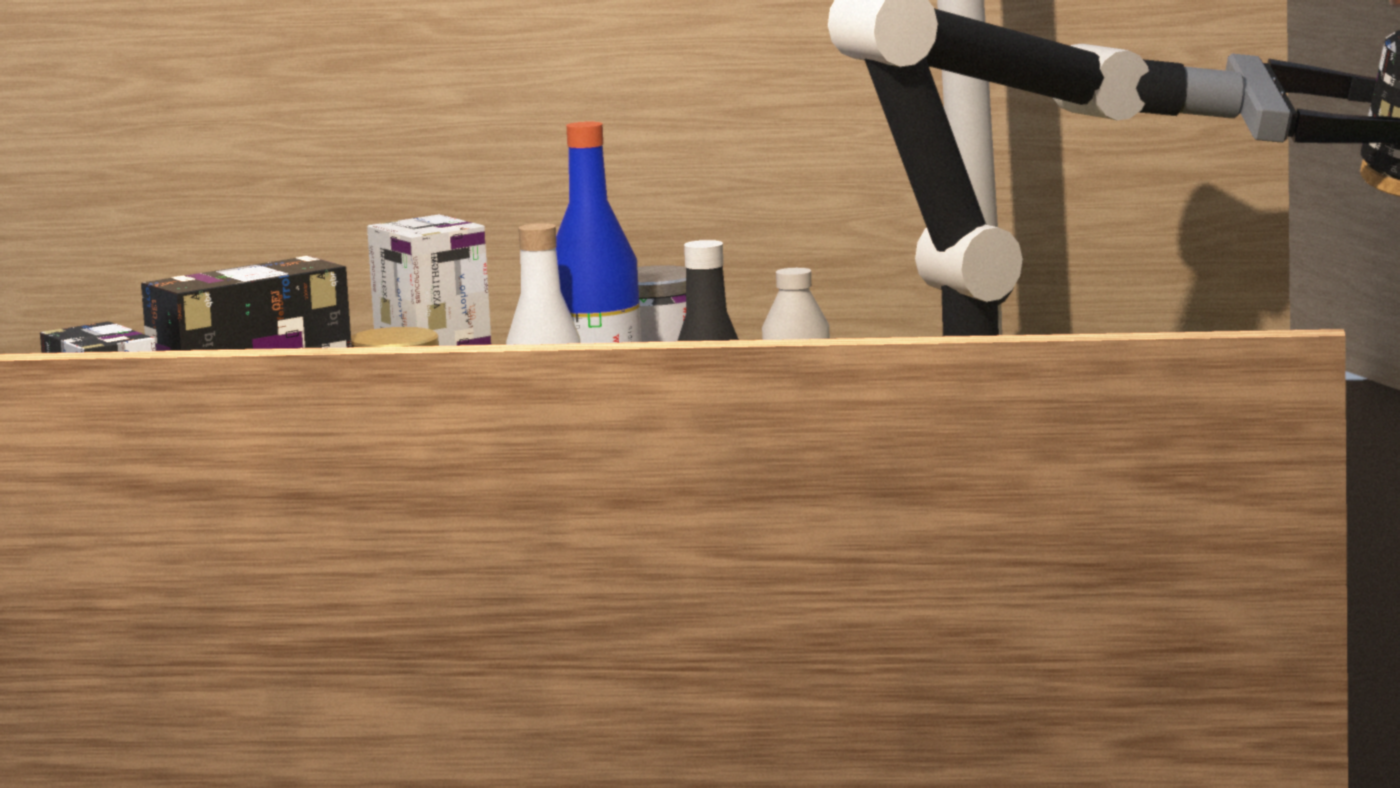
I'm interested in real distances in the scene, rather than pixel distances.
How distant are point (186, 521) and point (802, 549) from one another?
0.420 metres

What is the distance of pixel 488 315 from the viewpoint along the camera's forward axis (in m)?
3.130

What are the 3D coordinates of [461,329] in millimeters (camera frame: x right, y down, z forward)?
(-203, -55, 3118)

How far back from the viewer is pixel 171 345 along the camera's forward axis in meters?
2.943

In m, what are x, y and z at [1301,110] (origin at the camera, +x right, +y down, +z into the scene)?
(0.512, -0.241, 3.123)

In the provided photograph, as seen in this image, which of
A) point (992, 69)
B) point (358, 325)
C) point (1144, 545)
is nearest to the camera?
point (1144, 545)

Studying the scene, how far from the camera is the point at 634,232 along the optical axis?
3.511 m

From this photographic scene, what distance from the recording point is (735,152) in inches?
137.07

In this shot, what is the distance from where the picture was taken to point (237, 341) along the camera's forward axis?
9.701ft

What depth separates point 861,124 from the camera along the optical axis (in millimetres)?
3461

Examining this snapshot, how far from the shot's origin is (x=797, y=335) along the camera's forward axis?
3.102 meters

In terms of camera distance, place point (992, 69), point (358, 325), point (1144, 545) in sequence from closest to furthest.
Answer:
point (1144, 545)
point (992, 69)
point (358, 325)

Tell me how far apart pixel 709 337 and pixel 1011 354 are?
0.492 meters

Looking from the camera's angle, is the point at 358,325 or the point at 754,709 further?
the point at 358,325

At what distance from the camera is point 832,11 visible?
290.2 centimetres

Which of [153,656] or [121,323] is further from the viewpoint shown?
[121,323]

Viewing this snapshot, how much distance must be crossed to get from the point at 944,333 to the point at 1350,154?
180.69 inches

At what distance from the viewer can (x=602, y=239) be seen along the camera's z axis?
3016mm

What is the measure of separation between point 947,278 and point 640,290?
1.147 ft

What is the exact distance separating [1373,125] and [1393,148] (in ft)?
0.153

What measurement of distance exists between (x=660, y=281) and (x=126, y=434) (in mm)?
808

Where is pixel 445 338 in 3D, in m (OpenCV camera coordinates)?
(-0.216, -0.047, 3.110)

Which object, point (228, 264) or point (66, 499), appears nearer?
point (66, 499)
